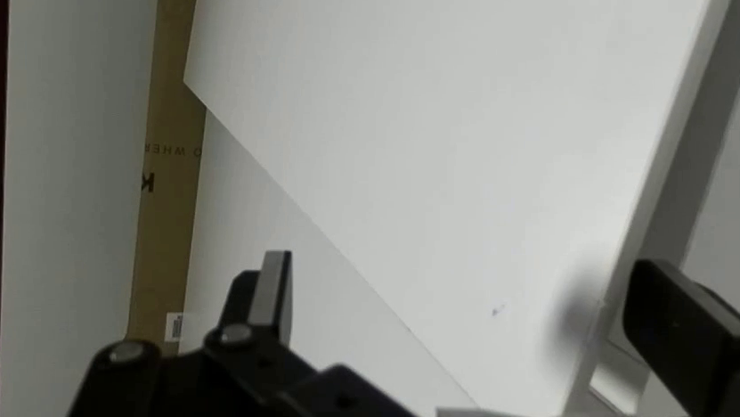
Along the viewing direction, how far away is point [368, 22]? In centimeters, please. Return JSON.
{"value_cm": 30.5}

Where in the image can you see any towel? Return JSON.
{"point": null}

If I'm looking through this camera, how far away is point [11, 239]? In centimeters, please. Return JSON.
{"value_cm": 120.2}

